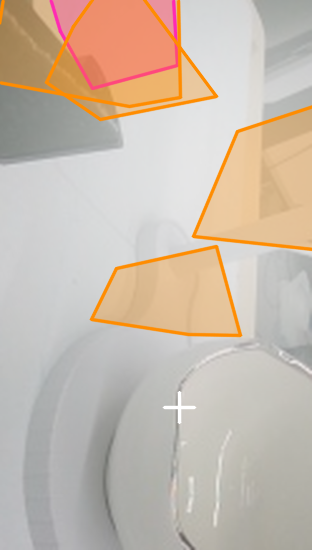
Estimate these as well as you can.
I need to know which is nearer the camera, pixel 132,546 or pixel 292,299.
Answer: pixel 132,546
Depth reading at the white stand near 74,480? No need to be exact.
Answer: 24 cm
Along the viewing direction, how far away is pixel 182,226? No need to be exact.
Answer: 42 cm
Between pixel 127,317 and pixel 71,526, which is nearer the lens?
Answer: pixel 71,526
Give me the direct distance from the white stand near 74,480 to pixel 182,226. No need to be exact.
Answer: 23 cm
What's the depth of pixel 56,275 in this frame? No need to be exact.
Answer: 28 cm
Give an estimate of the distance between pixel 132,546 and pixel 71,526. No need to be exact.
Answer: 3 cm
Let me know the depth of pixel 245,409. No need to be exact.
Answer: 29 cm
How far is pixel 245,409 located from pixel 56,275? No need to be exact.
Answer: 12 cm
